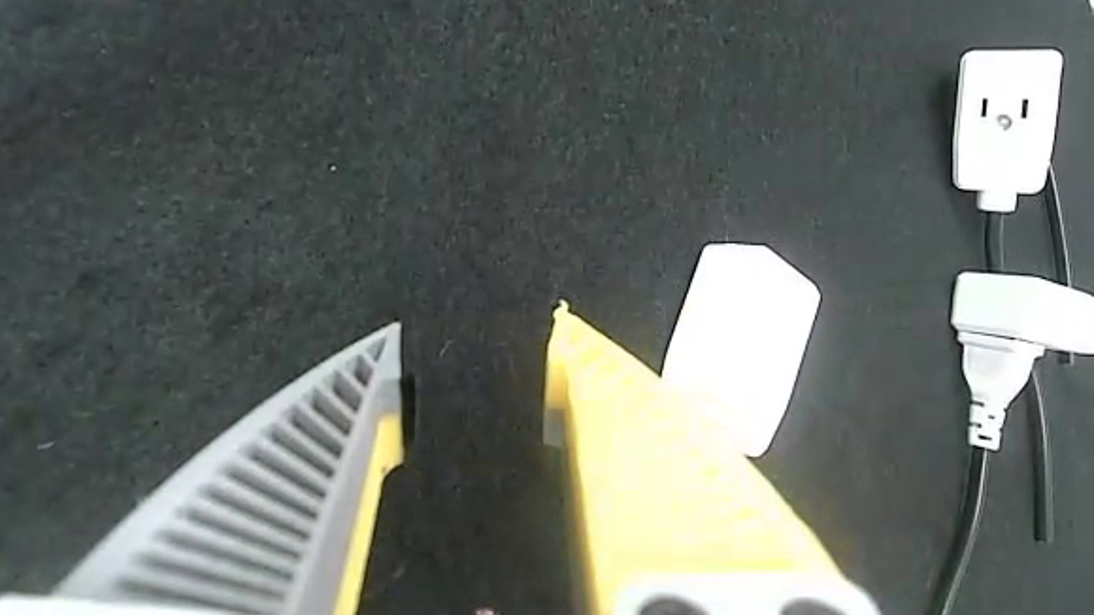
Query: The outlet block seen at x=1008, y=134 is how far from the camera? Use cm. Reply in plain English.
Result: The distance from the camera to the outlet block seen at x=1008, y=134 is 29 cm.
Query: How long do you think the outlet block seen at x=1008, y=134 is? Use cm. Reply in plain English.
Result: End to end, the outlet block seen at x=1008, y=134 spans about 5 cm.
